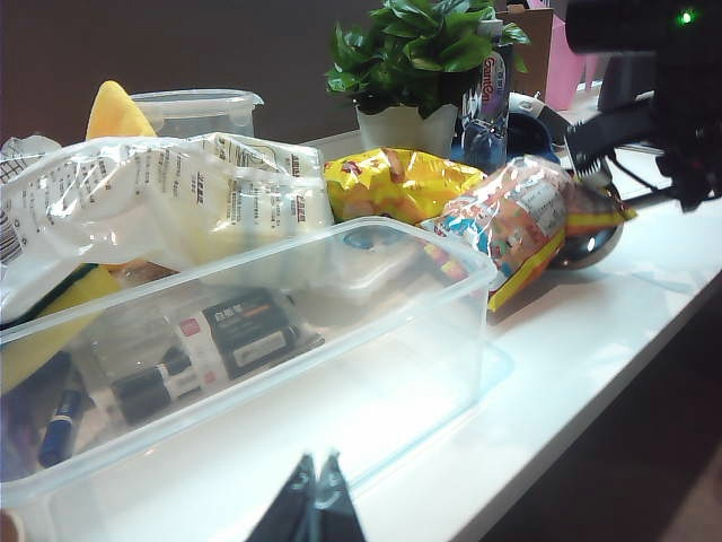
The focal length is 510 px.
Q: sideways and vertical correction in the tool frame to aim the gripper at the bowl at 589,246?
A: 20.8 cm to the right, 13.0 cm down
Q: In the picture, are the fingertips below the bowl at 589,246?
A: yes
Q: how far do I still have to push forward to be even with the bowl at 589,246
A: 36.5 cm
